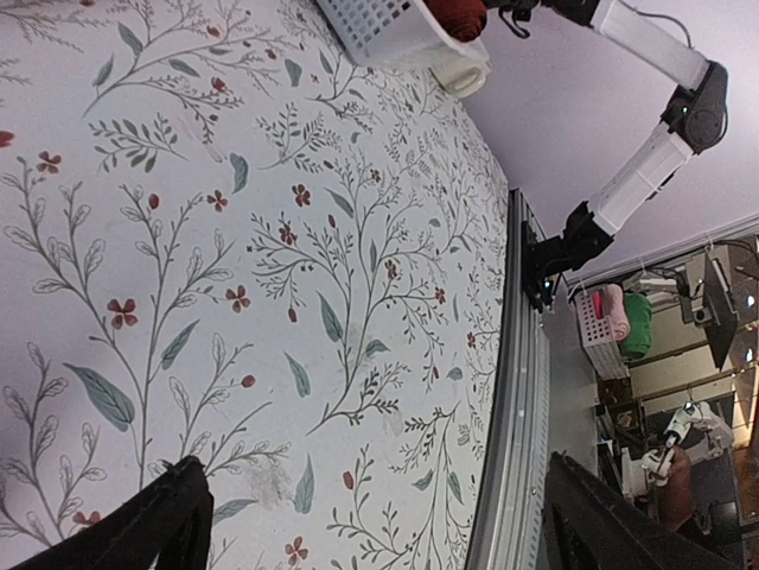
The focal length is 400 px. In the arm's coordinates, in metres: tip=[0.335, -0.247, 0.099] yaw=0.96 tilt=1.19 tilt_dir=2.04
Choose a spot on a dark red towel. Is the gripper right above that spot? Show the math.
Dark red towel: pixel (463, 18)
Going straight down, the gripper lands at: (202, 473)
Gap right in the picture: about 0.101 m
Gap up in the picture: about 0.392 m
Picture right, in the arm's axes = (cos(yaw), sin(yaw)) = (cos(0.96), sin(0.96)) = (0.574, 0.819)
Picture up, in the arm's axes = (-sin(yaw), cos(yaw)) = (-0.819, 0.574)
Move = gap right * picture right + gap up * picture up = 0.101 * (0.574, 0.819) + 0.392 * (-0.819, 0.574) = (-0.263, 0.308) m
New position = tip + move = (0.335, -0.247) + (-0.263, 0.308) = (0.072, 0.061) m
Length of the move = sqrt((-0.263)^2 + 0.308^2) = 0.405 m
Lined up (within 0.02 m)? 0.405 >= 0.02, so no
